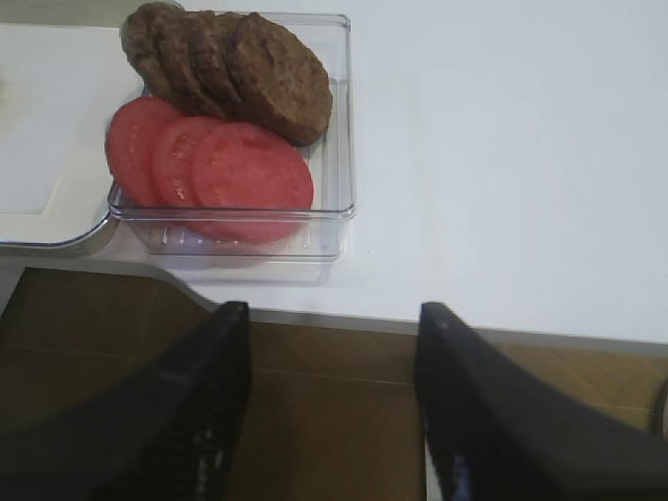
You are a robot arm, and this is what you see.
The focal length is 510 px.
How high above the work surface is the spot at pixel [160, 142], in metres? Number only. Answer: 0.053
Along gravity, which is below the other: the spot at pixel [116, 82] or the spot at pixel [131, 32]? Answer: spot at pixel [116, 82]
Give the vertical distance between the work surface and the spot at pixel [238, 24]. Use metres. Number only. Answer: 0.065
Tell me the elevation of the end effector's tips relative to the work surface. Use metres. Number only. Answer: 0.152
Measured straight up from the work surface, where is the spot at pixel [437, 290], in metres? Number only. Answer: 0.000
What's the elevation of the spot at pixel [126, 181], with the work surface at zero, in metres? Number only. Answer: 0.059
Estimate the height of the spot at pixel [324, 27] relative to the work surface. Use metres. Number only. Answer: 0.041
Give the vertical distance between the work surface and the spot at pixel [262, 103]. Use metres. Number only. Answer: 0.049
